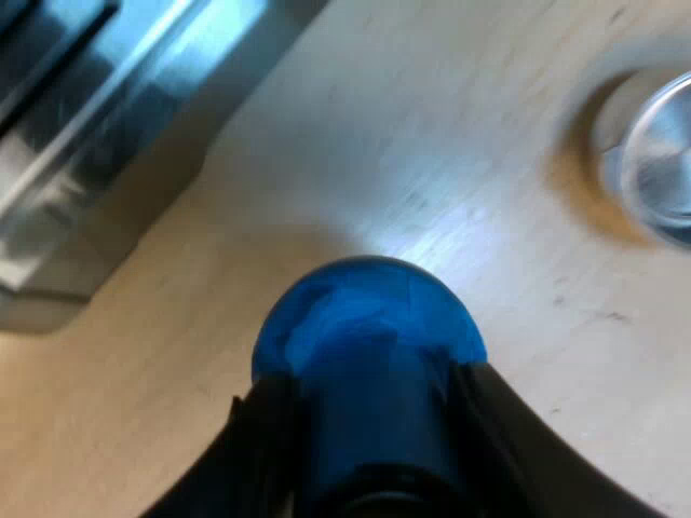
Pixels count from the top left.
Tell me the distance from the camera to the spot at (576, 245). 23.7 cm
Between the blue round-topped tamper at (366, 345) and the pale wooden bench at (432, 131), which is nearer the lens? The blue round-topped tamper
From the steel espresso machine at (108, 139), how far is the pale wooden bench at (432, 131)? 11.1 cm
